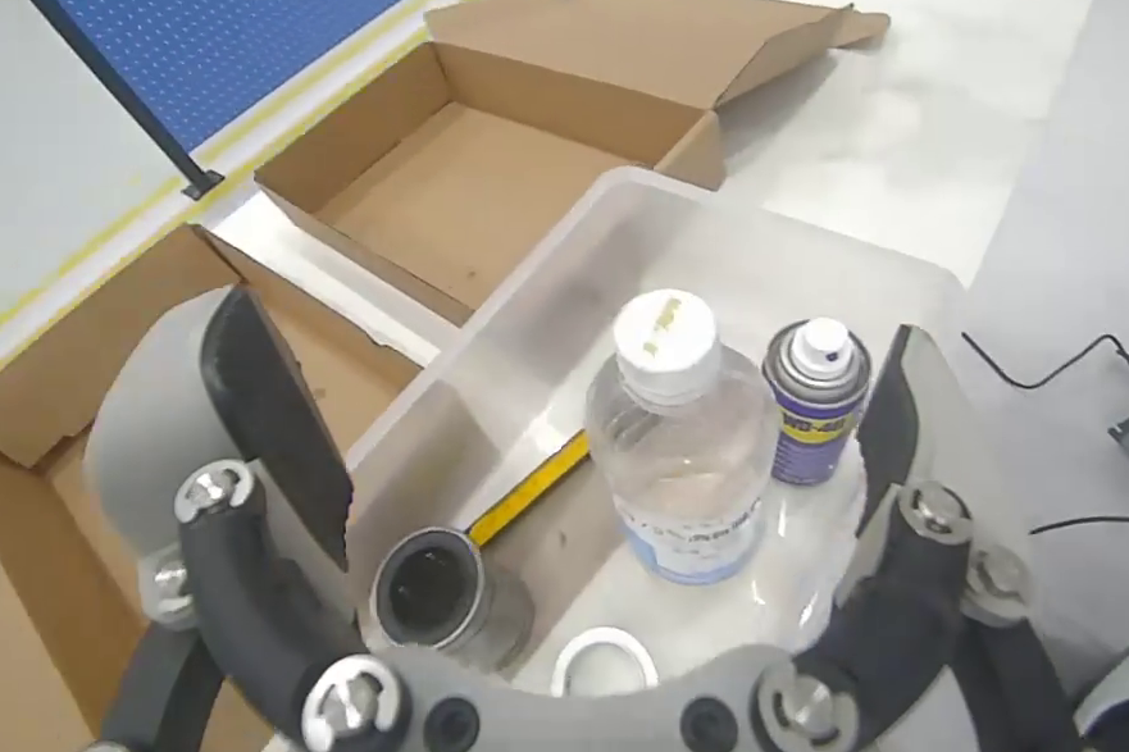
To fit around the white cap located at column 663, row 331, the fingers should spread 30 mm.
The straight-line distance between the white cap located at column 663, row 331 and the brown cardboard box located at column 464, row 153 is 426 mm.
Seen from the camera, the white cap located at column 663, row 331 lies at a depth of 185 mm.
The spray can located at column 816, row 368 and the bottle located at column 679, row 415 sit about 79 mm from each other.
